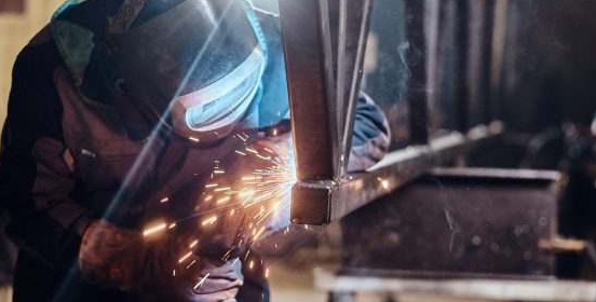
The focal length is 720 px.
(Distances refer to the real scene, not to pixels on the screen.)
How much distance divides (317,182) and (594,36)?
6.90 m

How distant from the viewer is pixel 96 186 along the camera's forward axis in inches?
64.7

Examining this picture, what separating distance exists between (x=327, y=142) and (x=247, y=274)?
672 millimetres

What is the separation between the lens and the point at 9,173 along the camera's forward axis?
156cm

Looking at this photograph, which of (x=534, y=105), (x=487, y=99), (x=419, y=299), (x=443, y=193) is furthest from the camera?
(x=534, y=105)

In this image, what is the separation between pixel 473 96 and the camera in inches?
140

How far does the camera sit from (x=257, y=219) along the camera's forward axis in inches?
53.9

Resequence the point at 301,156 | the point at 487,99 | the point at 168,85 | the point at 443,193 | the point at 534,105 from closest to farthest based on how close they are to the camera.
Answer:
the point at 301,156
the point at 168,85
the point at 443,193
the point at 487,99
the point at 534,105

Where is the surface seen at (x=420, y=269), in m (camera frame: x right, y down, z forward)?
(0.42, 0.41, 2.49)

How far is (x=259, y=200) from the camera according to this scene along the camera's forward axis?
1.40m

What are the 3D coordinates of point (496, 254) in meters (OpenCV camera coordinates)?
(0.66, 0.34, 2.41)

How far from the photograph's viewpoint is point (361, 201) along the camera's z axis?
1.39 meters

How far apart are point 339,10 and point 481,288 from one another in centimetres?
156

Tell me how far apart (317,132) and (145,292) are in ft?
2.04

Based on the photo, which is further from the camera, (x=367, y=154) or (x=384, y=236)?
(x=384, y=236)

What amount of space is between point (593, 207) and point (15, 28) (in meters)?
4.38

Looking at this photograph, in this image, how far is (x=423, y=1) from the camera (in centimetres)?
213

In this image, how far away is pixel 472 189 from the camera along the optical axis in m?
2.36

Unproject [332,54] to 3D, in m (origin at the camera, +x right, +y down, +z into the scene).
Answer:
(0.05, -0.15, 1.12)

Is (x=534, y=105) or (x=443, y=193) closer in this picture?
(x=443, y=193)

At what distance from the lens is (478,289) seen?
2.41 m

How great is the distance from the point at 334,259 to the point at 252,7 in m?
4.61

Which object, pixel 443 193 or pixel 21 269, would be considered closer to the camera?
pixel 21 269
